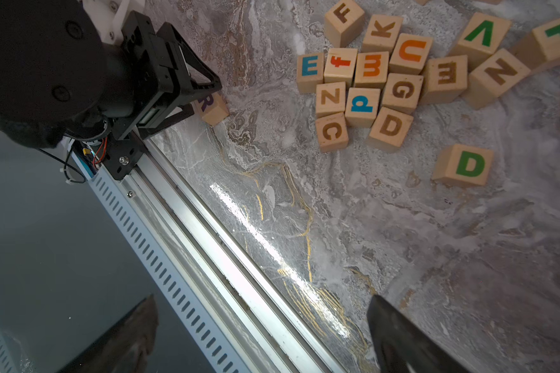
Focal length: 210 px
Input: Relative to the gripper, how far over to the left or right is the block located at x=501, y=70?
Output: Right by 20.7 centimetres
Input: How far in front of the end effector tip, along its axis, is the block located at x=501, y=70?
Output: About 14.5 centimetres
